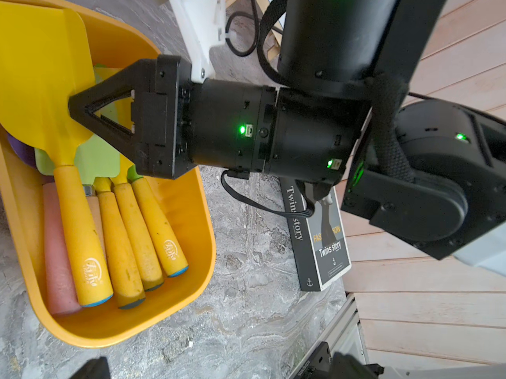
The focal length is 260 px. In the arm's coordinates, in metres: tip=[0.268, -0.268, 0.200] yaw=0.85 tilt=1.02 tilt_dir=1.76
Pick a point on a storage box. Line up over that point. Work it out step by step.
Storage box: pixel (103, 334)
Spot straight below the gripper: (92, 334)
Gap right in the image ≈ 0.008 m
Gap up in the image ≈ -0.001 m
Image right, in the arm's axes = (cos(yaw), sin(yaw)) = (cos(0.85), sin(0.85)) = (0.660, 0.751)
Image up, in the arm's axes = (-sin(yaw), cos(yaw)) = (-0.751, 0.660)
Move = gap right × image right + gap up × image up = 0.008 × (0.660, 0.751) + (-0.001) × (-0.751, 0.660) = (0.006, 0.005) m
New position = tip + move = (0.268, -0.268) + (0.006, 0.005) = (0.274, -0.263) m
Length of the move = √(0.006² + 0.005²) = 0.008 m
Lined up before the move (within 0.02 m)? 0.008 < 0.02, so yes
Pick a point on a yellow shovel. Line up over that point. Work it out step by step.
Yellow shovel: pixel (31, 59)
Spot straight below the gripper: (92, 334)
Gap right in the image ≈ -0.063 m
Gap up in the image ≈ 0.164 m
Image right, in the arm's axes = (cos(yaw), sin(yaw)) = (cos(0.85), sin(0.85)) = (0.660, 0.751)
Image up, in the arm's axes = (-sin(yaw), cos(yaw)) = (-0.751, 0.660)
Move = gap right × image right + gap up × image up = -0.063 × (0.660, 0.751) + 0.164 × (-0.751, 0.660) = (-0.165, 0.061) m
New position = tip + move = (0.268, -0.268) + (-0.165, 0.061) = (0.103, -0.207) m
Length of the move = √((-0.165)² + 0.061²) = 0.176 m
Lined up before the move (within 0.02 m)? 0.176 ≥ 0.02, so no
